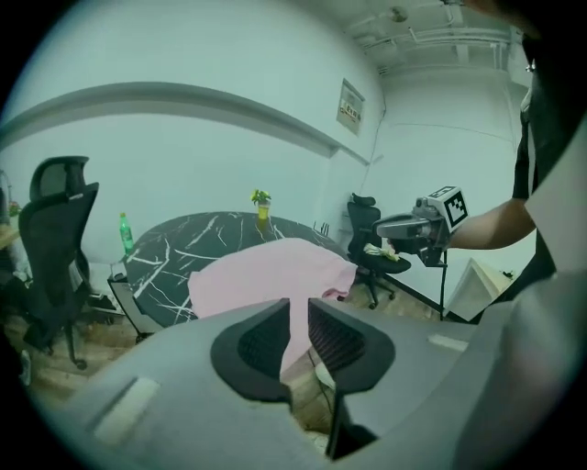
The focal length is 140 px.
does the camera sit more than 0.5 m from the spot at pixel <256, 162> Answer: Yes
does the spot at pixel <338, 248> sit further than 0.4 m away from the lens Answer: Yes
In terms of distance to the camera, which is greater: the spot at pixel <314, 172> or the spot at pixel <284, 163>? Answer: The spot at pixel <314, 172>
